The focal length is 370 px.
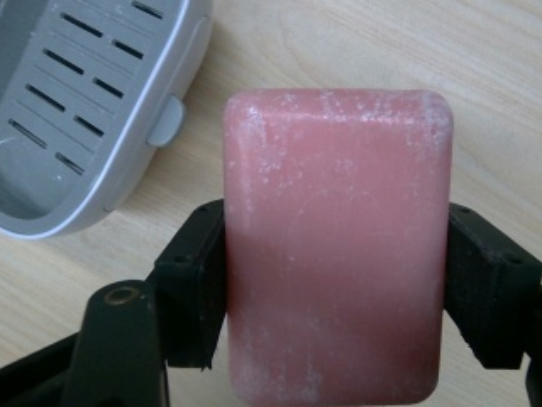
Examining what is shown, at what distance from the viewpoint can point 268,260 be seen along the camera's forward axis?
76 mm

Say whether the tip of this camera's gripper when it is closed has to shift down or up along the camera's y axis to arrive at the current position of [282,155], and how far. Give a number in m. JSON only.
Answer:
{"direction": "up", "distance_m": 0.018}

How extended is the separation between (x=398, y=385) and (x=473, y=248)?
0.108 ft

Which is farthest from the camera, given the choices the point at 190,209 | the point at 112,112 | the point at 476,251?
the point at 190,209

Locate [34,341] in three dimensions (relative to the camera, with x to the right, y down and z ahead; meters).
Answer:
(-0.121, 0.071, 0.197)

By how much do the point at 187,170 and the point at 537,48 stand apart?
0.172m

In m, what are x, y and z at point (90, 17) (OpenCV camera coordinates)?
(-0.074, -0.076, 0.156)

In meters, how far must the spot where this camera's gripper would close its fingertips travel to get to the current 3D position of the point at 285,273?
0.039

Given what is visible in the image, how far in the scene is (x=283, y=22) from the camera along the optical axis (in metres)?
0.172

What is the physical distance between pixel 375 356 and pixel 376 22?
15.0 cm

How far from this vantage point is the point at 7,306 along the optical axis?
19.7cm

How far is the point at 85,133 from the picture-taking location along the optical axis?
0.153 m

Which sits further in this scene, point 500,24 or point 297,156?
point 500,24

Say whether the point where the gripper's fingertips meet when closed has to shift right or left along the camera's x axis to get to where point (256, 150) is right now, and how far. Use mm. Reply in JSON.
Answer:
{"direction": "left", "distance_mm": 20}

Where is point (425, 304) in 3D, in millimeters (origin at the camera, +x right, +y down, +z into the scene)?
(32, 21, 74)

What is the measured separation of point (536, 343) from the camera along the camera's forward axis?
0.065 meters

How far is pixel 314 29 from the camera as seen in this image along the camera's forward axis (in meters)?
0.170

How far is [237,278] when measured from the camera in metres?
0.079

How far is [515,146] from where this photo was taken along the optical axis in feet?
0.528

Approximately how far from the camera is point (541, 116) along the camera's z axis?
0.159 metres

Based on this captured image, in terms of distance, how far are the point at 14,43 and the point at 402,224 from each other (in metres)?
0.176

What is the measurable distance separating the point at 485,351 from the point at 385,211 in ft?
0.114

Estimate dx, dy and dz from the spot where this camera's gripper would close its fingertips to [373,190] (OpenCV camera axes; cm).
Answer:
(0.3, -1.1, -4.0)

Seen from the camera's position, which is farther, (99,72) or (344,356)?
(99,72)

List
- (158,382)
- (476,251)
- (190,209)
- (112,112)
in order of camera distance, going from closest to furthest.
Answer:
(158,382) → (476,251) → (112,112) → (190,209)

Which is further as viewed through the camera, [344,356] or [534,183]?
[534,183]

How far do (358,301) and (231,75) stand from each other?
0.135m
